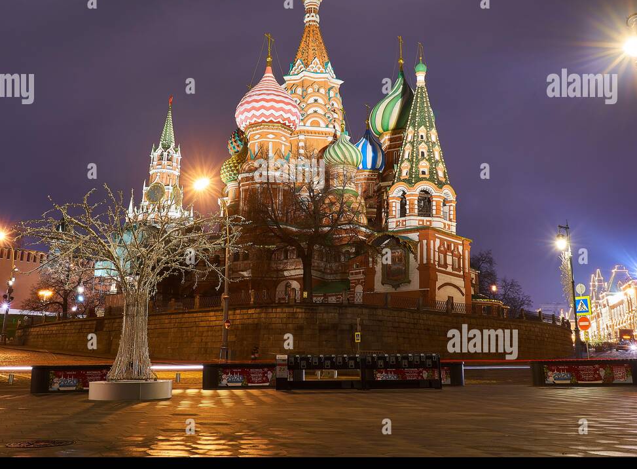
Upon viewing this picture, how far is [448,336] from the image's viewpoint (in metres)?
40.7

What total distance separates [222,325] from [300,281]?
12848 millimetres

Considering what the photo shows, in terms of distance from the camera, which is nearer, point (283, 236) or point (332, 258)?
point (283, 236)

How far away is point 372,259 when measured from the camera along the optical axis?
4850 centimetres

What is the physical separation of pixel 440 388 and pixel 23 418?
44.0 feet

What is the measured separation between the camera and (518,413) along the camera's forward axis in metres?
10.6

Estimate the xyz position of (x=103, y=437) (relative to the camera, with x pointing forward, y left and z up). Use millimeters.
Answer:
(6951, 2490, -2337)

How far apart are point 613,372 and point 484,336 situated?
2288 cm

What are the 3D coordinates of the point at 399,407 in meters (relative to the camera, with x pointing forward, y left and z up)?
(11.95, -1.55, -3.35)

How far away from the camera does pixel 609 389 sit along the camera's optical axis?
1867 centimetres

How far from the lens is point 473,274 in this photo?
6297 cm

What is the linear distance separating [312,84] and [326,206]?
2438cm

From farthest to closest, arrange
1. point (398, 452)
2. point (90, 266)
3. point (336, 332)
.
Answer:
point (336, 332), point (90, 266), point (398, 452)

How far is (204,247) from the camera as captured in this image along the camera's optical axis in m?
15.5

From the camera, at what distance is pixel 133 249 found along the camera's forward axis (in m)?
14.3

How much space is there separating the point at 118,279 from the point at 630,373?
1673 centimetres

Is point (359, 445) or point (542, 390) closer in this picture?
point (359, 445)

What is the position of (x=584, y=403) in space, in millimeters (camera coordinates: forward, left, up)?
(12779, -5444, -3451)

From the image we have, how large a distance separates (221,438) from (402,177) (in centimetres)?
4565

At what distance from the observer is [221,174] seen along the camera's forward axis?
66227mm

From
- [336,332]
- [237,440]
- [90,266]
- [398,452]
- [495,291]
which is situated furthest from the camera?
[495,291]

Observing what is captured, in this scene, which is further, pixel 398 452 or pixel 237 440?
pixel 237 440

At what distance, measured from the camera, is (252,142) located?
5517 centimetres
